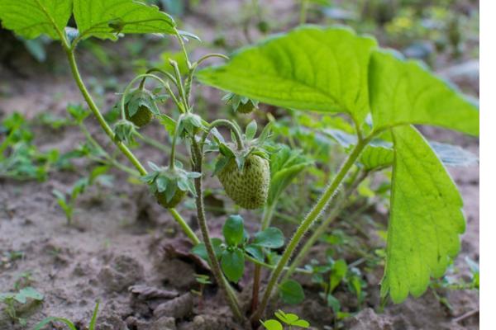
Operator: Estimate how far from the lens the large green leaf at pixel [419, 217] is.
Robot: 35.5 centimetres
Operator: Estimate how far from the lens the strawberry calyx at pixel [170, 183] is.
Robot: 34.2 centimetres
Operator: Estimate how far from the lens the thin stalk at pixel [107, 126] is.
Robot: 36.9 centimetres
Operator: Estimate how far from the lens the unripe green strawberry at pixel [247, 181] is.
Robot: 35.8 centimetres
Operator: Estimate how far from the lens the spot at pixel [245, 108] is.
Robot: 36.9 centimetres
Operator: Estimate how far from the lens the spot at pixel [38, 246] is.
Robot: 45.7 centimetres
